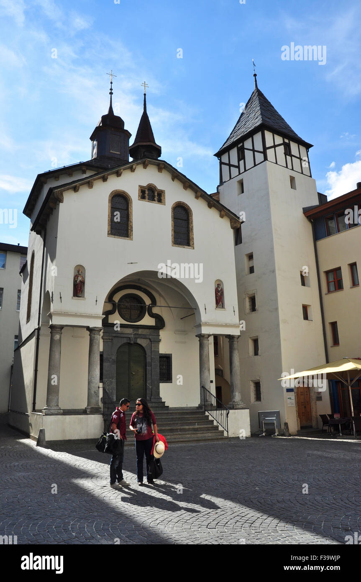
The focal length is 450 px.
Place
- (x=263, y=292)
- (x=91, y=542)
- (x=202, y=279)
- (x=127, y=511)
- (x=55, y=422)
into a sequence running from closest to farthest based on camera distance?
(x=91, y=542)
(x=127, y=511)
(x=55, y=422)
(x=202, y=279)
(x=263, y=292)

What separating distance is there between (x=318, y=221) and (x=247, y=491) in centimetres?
2038

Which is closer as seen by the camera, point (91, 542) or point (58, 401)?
point (91, 542)

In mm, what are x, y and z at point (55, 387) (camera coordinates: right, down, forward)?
(-4402, 3367, 15680)

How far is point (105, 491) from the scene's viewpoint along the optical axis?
769cm

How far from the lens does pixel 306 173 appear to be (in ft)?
88.2

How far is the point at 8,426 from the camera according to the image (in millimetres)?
25469

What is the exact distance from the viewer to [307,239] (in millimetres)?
25156

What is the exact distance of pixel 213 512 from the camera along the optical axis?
6199 mm

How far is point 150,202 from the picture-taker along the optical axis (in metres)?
19.2

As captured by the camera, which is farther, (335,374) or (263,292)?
(263,292)

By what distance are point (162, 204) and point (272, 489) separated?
14.0 meters

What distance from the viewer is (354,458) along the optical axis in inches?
457

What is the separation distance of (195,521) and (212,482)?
2834mm

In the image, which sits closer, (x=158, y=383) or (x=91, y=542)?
(x=91, y=542)

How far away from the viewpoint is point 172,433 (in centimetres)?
1602

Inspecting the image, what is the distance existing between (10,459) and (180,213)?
12.3m

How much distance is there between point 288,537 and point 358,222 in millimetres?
20423

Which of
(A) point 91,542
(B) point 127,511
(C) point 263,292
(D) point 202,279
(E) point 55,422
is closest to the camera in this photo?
(A) point 91,542

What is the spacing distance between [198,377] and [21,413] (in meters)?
8.55

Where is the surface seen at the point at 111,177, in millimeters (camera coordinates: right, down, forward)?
(-2871, -4696, 18484)

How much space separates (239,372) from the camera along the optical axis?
19312mm

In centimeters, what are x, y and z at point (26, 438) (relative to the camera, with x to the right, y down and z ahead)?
(-608, 584, 1772)
